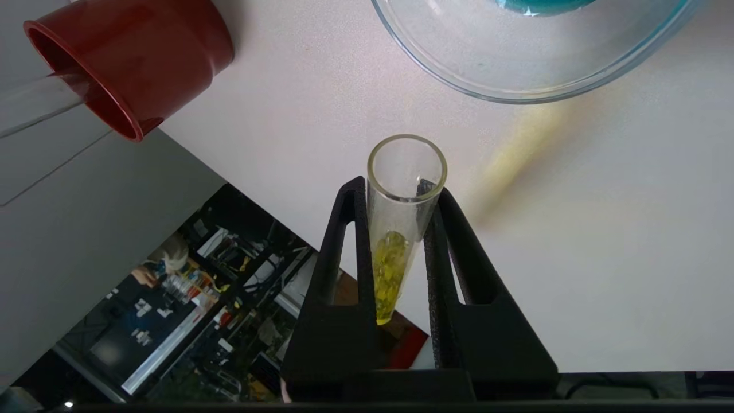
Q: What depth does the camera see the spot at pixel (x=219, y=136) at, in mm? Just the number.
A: 411
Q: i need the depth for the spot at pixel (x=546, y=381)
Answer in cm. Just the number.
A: 6.7
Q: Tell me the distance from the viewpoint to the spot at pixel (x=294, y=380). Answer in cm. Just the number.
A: 6.9
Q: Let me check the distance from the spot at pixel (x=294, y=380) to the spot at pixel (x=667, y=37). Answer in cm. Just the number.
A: 11.0
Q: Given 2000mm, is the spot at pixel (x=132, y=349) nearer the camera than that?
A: no
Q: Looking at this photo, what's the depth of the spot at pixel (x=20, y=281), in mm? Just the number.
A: 561
